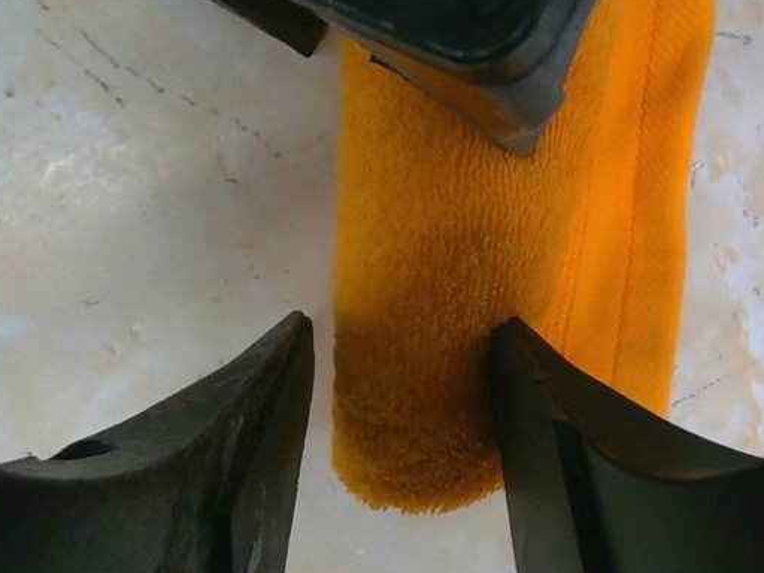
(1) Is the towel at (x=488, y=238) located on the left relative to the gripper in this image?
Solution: No.
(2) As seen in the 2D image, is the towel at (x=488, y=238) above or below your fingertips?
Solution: Above.
